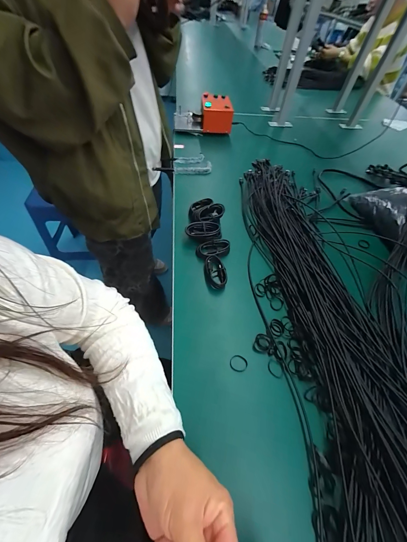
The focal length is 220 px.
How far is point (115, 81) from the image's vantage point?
358mm

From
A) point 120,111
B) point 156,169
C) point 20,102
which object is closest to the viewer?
point 20,102

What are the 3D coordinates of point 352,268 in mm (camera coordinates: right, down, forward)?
(320, -9, 465)

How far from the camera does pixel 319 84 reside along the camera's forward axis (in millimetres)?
1192

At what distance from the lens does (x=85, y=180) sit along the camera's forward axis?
18.91 inches

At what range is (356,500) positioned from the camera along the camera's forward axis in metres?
0.27

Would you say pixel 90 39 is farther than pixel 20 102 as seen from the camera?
No

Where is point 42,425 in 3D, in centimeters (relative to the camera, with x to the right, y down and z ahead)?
(-12.1, 11.6, 17.6)

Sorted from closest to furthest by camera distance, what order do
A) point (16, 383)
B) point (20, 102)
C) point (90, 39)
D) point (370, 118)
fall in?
1. point (16, 383)
2. point (90, 39)
3. point (20, 102)
4. point (370, 118)

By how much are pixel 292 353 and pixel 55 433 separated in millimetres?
328

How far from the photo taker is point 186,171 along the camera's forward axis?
66.3cm

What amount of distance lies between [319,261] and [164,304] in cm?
75.2

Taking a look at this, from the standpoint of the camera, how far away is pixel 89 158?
45.1 cm

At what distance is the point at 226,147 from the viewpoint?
81.8 centimetres

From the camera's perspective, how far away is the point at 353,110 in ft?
3.20

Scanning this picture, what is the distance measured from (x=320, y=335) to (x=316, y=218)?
325 millimetres

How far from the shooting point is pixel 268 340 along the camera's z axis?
0.39 meters

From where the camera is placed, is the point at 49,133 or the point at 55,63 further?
the point at 49,133

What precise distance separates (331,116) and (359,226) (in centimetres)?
75.7

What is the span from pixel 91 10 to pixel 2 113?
0.21 metres

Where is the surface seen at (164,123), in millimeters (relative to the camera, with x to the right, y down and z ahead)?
(-112, -432, 630)

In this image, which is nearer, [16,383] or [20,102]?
[16,383]

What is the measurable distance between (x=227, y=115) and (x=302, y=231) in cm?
53.7
